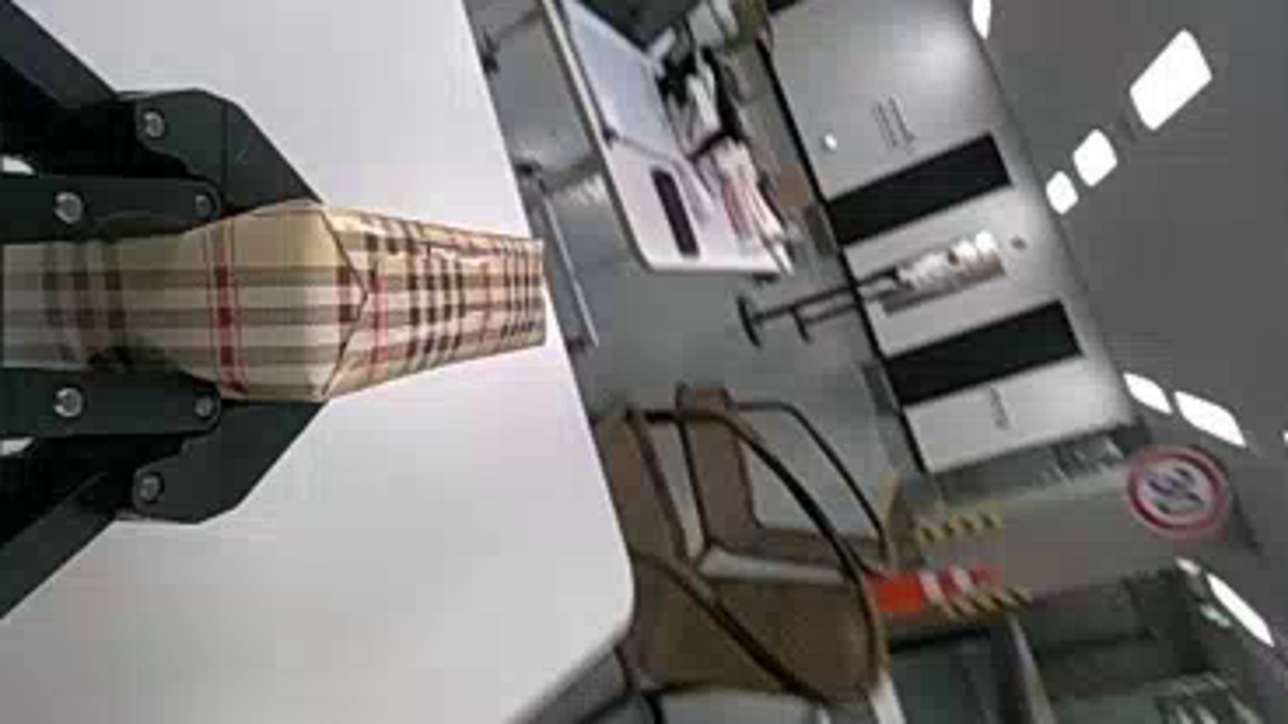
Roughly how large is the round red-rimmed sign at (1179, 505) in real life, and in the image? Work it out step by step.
Physical size ≈ 44.7 cm
Edge pixels: (1179, 449), (1179, 536)
Size in pixels = 536 - 449 = 87 px
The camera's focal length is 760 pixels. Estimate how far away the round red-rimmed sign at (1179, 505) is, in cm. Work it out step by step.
Depth = focal length · physical size / size in pixels = 760 · 44.7 / 87 = 390.5 cm
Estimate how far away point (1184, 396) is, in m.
6.33
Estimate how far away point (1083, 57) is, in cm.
562.6
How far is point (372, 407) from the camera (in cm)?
35.5
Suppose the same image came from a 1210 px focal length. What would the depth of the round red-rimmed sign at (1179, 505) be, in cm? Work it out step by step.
Depth = focal length · physical size / size in pixels = 1210 · 44.7 / 87 = 621.7 cm
